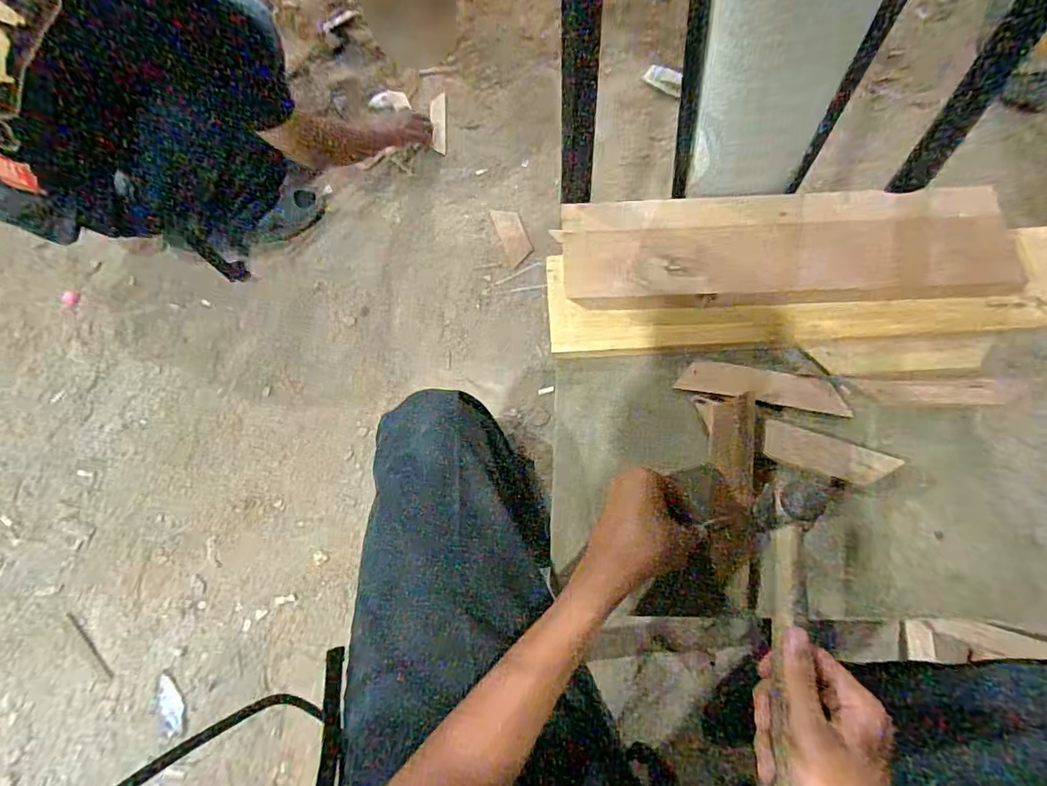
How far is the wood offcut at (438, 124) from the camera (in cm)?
118.9
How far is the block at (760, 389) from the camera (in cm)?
50.1
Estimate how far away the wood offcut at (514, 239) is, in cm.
109.3
